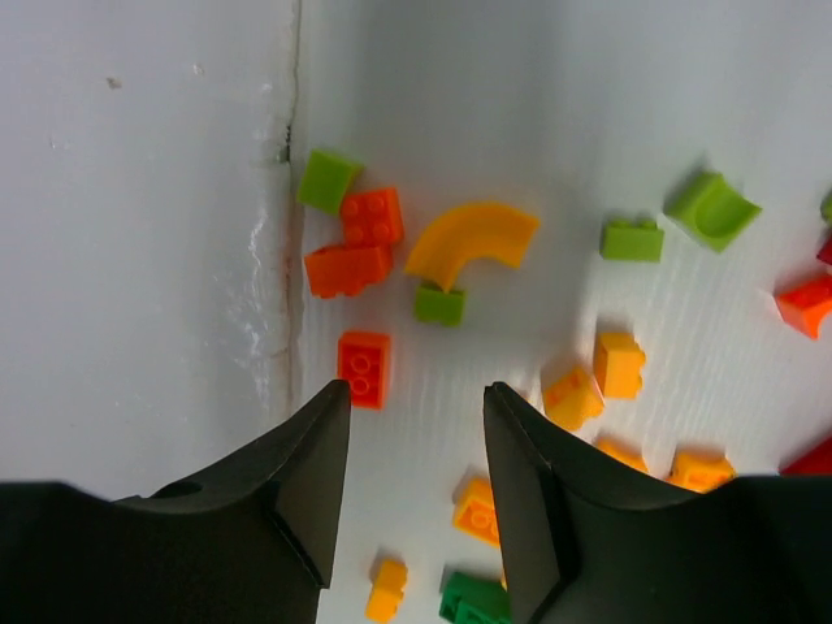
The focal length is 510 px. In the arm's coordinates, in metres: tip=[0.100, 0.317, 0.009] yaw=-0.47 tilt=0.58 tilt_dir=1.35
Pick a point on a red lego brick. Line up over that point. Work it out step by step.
Red lego brick: pixel (362, 350)
Spot straight below the gripper: (429, 358)
Error right in the picture ≈ -0.021 m
Error up in the picture ≈ 0.005 m
Picture right, in the arm's axes = (cos(yaw), sin(yaw)) = (cos(-0.47), sin(-0.47)) = (0.892, -0.453)
Picture up, in the arm's axes = (-sin(yaw), cos(yaw)) = (0.453, 0.892)
Move = error right × picture right + error up × picture up = -0.021 × (0.892, -0.453) + 0.005 × (0.453, 0.892) = (-0.016, 0.014) m
Goal = tip + move = (0.100, 0.317) + (-0.016, 0.014) = (0.084, 0.331) m
Length of the move = √((-0.016)² + 0.014²) = 0.021 m
Lined up before moving (within 0.02 m)? 0.021 ≥ 0.02, so no
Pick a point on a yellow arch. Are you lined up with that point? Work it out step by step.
Yellow arch: pixel (486, 228)
Spot straight below the gripper: (429, 358)
Error right in the picture ≈ 0.018 m
Error up in the picture ≈ 0.045 m
Picture right, in the arm's axes = (cos(yaw), sin(yaw)) = (cos(-0.47), sin(-0.47)) = (0.892, -0.453)
Picture up, in the arm's axes = (-sin(yaw), cos(yaw)) = (0.453, 0.892)
Move = error right × picture right + error up × picture up = 0.018 × (0.892, -0.453) + 0.045 × (0.453, 0.892) = (0.036, 0.032) m
Goal = tip + move = (0.100, 0.317) + (0.036, 0.032) = (0.136, 0.349) m
Length of the move = √(0.036² + 0.032²) = 0.048 m
Lined up (within 0.02 m)? 0.048 ≥ 0.02, so no
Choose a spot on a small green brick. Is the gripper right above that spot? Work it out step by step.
Small green brick: pixel (330, 174)
Spot straight below the gripper: (429, 358)
Error right in the picture ≈ -0.028 m
Error up in the picture ≈ 0.061 m
Picture right, in the arm's axes = (cos(yaw), sin(yaw)) = (cos(-0.47), sin(-0.47)) = (0.892, -0.453)
Picture up, in the arm's axes = (-sin(yaw), cos(yaw)) = (0.453, 0.892)
Move = error right × picture right + error up × picture up = -0.028 × (0.892, -0.453) + 0.061 × (0.453, 0.892) = (0.003, 0.067) m
Goal = tip + move = (0.100, 0.317) + (0.003, 0.067) = (0.103, 0.384) m
Length of the move = √(0.003² + 0.067²) = 0.067 m
Lined up (within 0.02 m)? 0.067 ≥ 0.02, so no
